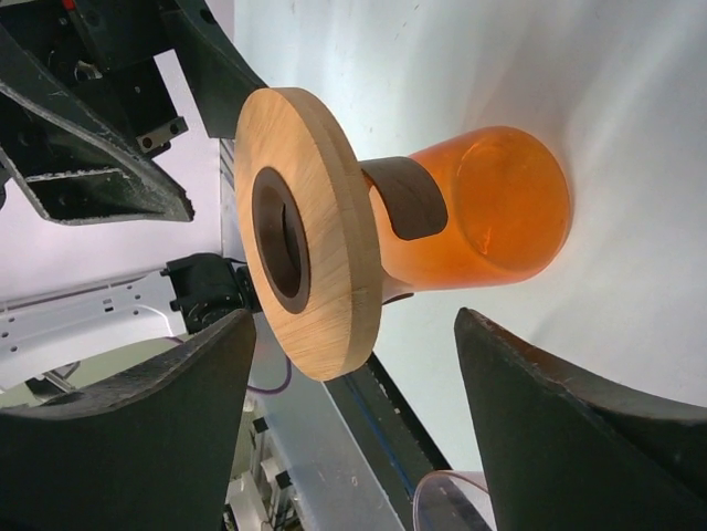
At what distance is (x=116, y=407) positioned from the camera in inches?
2.75

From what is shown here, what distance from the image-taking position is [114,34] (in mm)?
215

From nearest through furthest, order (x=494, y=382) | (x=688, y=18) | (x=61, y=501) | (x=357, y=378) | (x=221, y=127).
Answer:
(x=61, y=501), (x=494, y=382), (x=688, y=18), (x=221, y=127), (x=357, y=378)

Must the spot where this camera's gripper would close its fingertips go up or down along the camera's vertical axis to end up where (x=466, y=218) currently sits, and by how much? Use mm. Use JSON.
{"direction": "up", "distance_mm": 38}

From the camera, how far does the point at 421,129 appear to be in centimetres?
30.0

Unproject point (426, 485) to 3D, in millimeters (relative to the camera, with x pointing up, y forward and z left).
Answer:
(-108, 214, -34)

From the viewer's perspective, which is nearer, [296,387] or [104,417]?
[104,417]

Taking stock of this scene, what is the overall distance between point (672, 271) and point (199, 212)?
766mm

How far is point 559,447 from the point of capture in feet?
0.25

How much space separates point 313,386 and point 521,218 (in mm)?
464

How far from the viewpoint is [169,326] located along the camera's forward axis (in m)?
0.47

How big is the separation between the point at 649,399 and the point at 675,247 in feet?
0.46

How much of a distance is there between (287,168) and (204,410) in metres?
0.09

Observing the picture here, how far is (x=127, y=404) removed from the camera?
72 millimetres

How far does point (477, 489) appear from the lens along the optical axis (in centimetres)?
18.9

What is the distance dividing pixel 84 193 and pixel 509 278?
0.687 feet

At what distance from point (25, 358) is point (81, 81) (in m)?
0.33

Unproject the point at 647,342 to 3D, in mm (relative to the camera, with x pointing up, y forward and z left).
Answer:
(-34, 197, -134)

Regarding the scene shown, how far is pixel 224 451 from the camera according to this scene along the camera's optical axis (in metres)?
0.12

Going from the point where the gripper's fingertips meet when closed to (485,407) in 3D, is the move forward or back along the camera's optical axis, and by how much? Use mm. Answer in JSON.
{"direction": "back", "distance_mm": 31}

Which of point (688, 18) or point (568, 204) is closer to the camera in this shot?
point (688, 18)

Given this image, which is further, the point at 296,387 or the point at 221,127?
the point at 296,387

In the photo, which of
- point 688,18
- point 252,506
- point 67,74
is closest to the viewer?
point 688,18

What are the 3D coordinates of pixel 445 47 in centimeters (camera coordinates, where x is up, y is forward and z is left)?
(13.6, 26.4, -5.4)

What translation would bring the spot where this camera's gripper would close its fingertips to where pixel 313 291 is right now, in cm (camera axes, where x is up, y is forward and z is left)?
(0.8, 1.0, 1.5)

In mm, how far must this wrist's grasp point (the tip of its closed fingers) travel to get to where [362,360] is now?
17

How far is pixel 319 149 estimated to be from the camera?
0.13 meters
